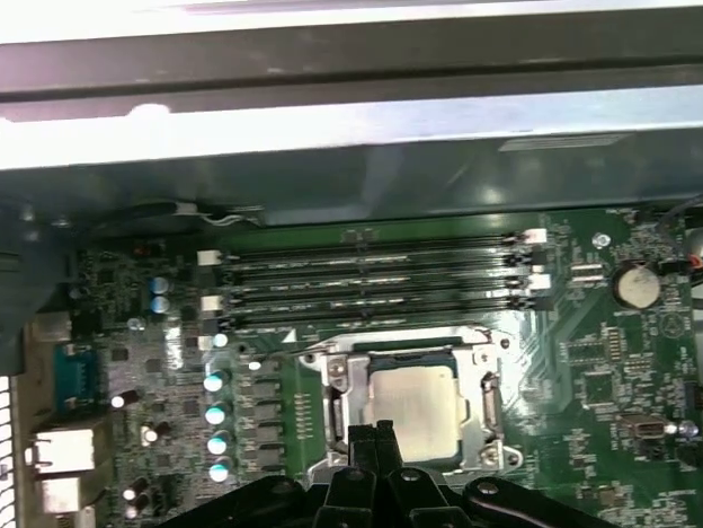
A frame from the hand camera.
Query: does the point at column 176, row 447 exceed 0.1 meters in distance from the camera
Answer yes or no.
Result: yes
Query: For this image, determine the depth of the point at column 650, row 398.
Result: about 21.8 centimeters
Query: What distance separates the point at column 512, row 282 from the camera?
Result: about 21.3 centimeters
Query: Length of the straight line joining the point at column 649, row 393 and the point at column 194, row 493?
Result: about 22.6 centimeters
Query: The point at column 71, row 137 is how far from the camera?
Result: about 6.6 centimeters
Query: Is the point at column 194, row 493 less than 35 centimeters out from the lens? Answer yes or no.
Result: yes
